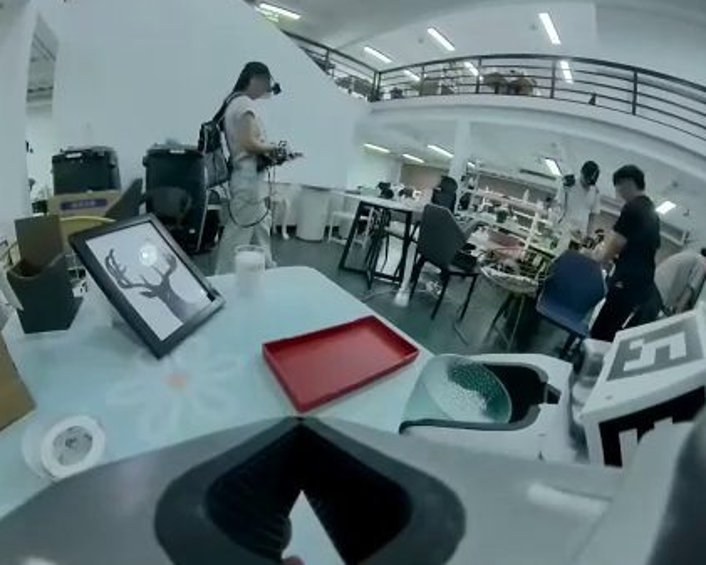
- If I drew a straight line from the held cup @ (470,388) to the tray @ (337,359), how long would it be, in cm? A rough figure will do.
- Around 17 cm
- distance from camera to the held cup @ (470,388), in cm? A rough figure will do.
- Around 21 cm
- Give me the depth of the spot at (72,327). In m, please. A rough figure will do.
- Around 0.22 m
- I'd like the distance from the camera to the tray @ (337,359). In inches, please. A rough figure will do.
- Around 13 in
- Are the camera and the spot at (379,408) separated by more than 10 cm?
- Yep
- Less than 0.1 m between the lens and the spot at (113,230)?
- Nope
